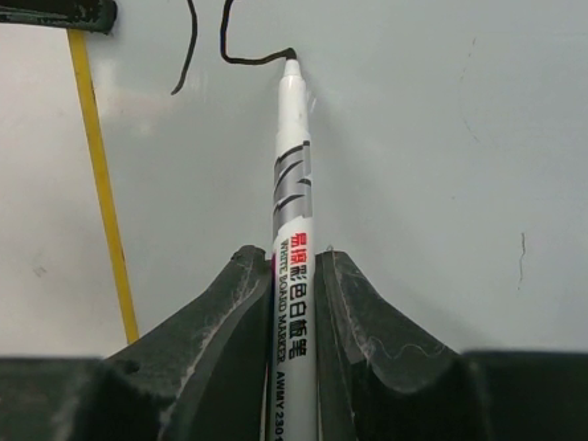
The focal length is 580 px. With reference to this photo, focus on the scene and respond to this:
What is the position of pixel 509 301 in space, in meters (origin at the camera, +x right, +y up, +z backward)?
(0.074, -0.027, -0.197)

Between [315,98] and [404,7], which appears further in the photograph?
[315,98]

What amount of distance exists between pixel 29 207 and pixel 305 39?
1.046ft

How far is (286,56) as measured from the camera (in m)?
0.177

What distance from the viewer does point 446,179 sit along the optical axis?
0.182m

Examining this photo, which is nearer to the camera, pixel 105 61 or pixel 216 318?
pixel 216 318

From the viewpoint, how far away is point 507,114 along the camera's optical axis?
0.548 feet

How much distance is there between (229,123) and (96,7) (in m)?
0.056

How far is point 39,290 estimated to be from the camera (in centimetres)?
38.6

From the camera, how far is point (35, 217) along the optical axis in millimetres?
416

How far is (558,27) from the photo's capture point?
0.499ft

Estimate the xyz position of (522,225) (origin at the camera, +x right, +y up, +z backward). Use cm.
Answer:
(7.3, -0.2, -18.2)

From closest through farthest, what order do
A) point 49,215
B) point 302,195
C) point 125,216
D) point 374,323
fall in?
point 374,323 → point 302,195 → point 125,216 → point 49,215

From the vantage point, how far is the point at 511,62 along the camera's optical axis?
0.160m

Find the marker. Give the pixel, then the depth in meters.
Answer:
(290, 178), 0.145 meters

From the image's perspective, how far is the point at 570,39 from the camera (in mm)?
153

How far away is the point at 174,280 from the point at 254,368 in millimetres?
146

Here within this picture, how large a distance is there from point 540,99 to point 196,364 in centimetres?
13.2
